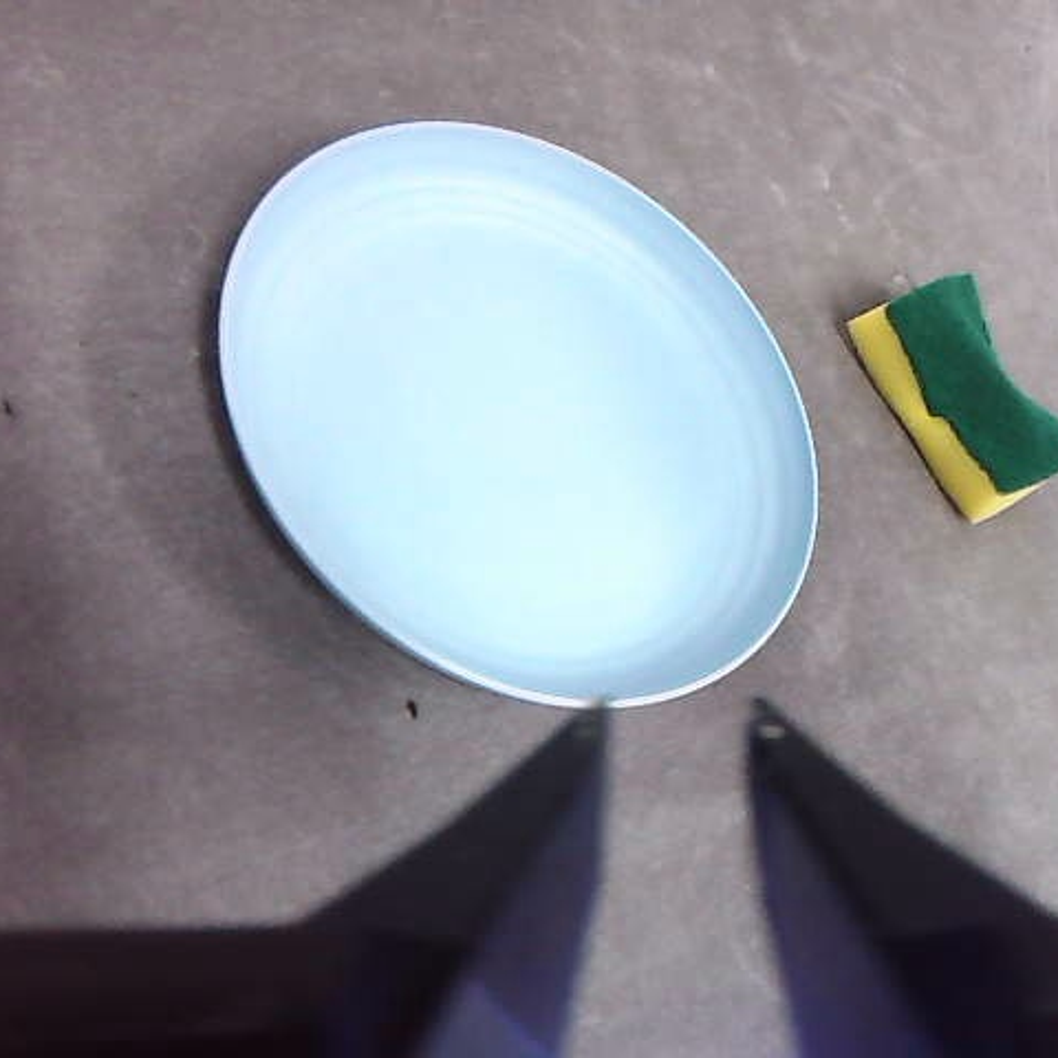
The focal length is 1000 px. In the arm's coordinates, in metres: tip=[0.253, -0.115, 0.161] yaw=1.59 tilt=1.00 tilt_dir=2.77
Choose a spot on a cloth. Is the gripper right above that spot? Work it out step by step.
Cloth: at (968, 395)
Spot straight below the gripper: (361, 916)
Offset right in the picture ≈ 0.220 m
Offset up in the picture ≈ 0.227 m
Picture right, in the arm's axes = (cos(yaw), sin(yaw)) = (cos(1.59), sin(1.59)) = (-0.019, 1.000)
Picture up, in the arm's axes = (-sin(yaw), cos(yaw)) = (-1.000, -0.019)
Move = offset right × picture right + offset up × picture up = 0.220 × (-0.019, 1.000) + 0.227 × (-1.000, -0.019) = (-0.231, 0.216) m
New position = tip + move = (0.253, -0.115) + (-0.231, 0.216) = (0.022, 0.101) m
Length of the move = √((-0.231)² + 0.216²) = 0.316 m
Lined up (within 0.02 m)? 0.316 ≥ 0.02, so no
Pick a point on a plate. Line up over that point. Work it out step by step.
Plate: at (510, 406)
Spot straight below the gripper: (361, 916)
Offset right in the picture ≈ 0.022 m
Offset up in the picture ≈ 0.159 m
Picture right, in the arm's axes = (cos(yaw), sin(yaw)) = (cos(1.59), sin(1.59)) = (-0.019, 1.000)
Picture up, in the arm's axes = (-sin(yaw), cos(yaw)) = (-1.000, -0.019)
Move = offset right × picture right + offset up × picture up = 0.022 × (-0.019, 1.000) + 0.159 × (-1.000, -0.019) = (-0.159, 0.019) m
New position = tip + move = (0.253, -0.115) + (-0.159, 0.019) = (0.094, -0.096) m
Length of the move = √((-0.159)² + 0.019²) = 0.160 m
Already lined up (within 0.02 m)? 0.160 ≥ 0.02, so no
